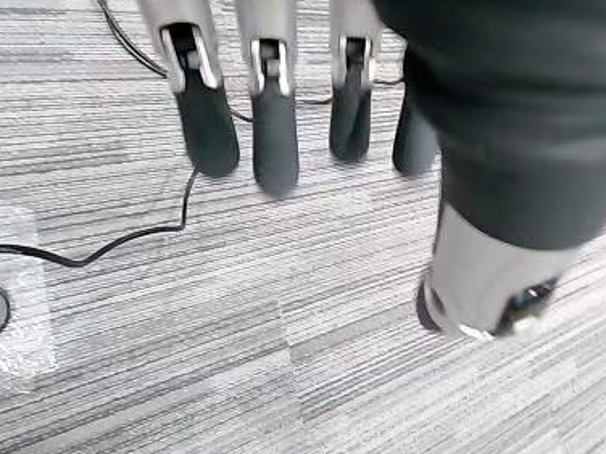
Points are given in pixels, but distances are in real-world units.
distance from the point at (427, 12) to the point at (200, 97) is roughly 9 cm
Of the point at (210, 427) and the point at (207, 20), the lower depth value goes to the point at (207, 20).
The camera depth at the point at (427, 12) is 6 cm.
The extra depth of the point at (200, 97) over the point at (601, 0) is 9 cm.
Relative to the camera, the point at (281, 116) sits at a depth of 16 cm.
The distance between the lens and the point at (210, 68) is 13 cm.
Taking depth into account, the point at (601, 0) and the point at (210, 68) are 10 cm apart.
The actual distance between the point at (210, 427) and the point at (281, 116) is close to 55 cm.
